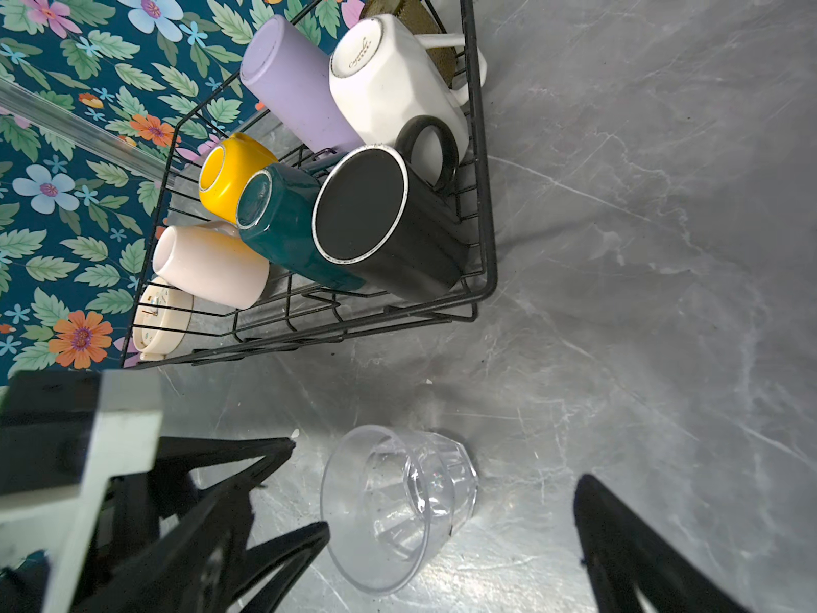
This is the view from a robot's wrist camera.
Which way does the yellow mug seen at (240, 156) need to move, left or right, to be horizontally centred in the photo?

right

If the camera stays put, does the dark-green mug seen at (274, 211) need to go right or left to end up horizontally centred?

right

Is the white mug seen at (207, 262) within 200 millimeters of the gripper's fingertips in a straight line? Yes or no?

No

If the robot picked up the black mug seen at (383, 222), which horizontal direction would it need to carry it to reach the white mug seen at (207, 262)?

left

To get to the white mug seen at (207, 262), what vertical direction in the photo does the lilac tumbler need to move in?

down

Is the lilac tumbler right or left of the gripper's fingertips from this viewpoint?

left

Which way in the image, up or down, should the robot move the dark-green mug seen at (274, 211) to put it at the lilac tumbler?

up

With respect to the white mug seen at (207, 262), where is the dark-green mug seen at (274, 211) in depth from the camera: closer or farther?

closer

